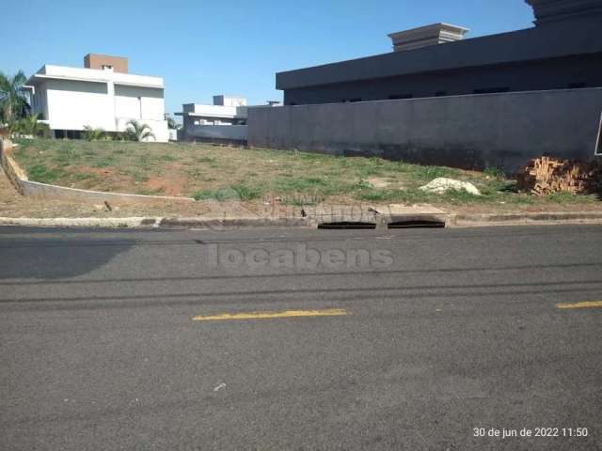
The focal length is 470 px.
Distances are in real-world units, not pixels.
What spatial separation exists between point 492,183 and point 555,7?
10.8 metres

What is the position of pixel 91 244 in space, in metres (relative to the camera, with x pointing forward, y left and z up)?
(7.63, 3.42, -0.31)

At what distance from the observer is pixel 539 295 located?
520cm

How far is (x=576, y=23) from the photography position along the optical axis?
55.9 ft

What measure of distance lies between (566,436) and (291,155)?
2084cm

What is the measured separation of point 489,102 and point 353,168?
5.10 meters

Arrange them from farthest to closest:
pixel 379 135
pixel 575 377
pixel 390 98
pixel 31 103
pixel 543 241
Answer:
1. pixel 31 103
2. pixel 390 98
3. pixel 379 135
4. pixel 543 241
5. pixel 575 377

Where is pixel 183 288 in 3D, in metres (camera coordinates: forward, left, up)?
(5.38, 1.35, -0.73)

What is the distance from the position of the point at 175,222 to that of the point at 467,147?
1147 cm

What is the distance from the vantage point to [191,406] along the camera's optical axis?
3078 millimetres

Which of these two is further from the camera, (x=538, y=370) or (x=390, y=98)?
(x=390, y=98)

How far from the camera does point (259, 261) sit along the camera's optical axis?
659cm

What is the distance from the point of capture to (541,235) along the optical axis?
8.45 m

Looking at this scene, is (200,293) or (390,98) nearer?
(200,293)

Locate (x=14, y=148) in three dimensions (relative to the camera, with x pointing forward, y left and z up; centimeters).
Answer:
(2511, 1538, 412)

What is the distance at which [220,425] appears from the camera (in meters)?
2.89

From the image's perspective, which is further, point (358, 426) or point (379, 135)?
point (379, 135)

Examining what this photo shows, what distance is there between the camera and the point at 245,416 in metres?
2.97

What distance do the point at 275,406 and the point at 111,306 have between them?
253 centimetres

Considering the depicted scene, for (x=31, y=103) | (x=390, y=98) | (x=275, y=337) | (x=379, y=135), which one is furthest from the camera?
(x=31, y=103)

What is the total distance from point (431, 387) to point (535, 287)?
2.87 meters

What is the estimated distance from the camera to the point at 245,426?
288 centimetres

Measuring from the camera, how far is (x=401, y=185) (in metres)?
13.5
